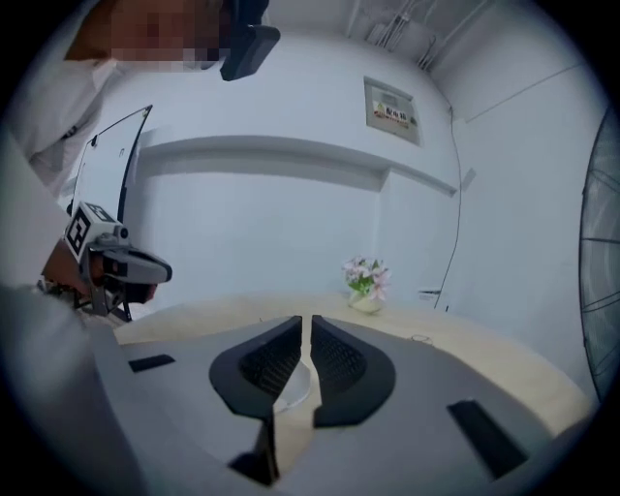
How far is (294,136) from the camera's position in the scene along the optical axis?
674 mm

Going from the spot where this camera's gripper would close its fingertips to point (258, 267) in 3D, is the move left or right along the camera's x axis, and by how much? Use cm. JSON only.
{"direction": "left", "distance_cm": 30.2}

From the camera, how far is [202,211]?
31.25 inches

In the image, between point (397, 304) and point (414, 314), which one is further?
point (397, 304)

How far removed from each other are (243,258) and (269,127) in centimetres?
76.5

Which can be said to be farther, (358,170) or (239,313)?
(358,170)

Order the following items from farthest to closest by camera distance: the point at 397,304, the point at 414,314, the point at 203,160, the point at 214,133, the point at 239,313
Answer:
the point at 203,160, the point at 214,133, the point at 397,304, the point at 414,314, the point at 239,313

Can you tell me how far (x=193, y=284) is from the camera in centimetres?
81.6

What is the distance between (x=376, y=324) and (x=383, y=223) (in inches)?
27.11

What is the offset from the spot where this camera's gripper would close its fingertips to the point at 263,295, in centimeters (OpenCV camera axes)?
(-16.3, 13.0, 41.0)

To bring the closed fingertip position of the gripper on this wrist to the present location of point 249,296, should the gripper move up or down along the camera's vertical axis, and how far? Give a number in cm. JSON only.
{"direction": "down", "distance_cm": 12.7}

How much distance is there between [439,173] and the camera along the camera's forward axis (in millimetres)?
789

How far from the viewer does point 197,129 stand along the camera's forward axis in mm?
607

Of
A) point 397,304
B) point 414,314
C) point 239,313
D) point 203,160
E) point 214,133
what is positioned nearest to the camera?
point 239,313

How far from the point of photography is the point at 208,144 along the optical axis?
0.70 metres

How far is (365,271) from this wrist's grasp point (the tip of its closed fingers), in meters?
0.37

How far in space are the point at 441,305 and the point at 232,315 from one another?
1.38 metres

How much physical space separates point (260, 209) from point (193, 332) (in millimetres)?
725

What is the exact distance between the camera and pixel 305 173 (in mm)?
854

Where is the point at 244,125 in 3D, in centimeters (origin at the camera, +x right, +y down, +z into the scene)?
(-35.6, -67.1, 64.0)

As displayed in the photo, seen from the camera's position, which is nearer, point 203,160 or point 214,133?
point 214,133

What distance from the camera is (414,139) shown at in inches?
31.21

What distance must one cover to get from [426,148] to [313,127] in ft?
2.71

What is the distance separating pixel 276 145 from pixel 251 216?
0.44 m

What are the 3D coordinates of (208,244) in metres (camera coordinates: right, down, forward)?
(-0.624, -0.012, 0.814)

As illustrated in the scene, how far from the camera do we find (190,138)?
60.6 centimetres

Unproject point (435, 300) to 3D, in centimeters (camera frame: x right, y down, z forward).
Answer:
(99.0, 42.5, 90.6)
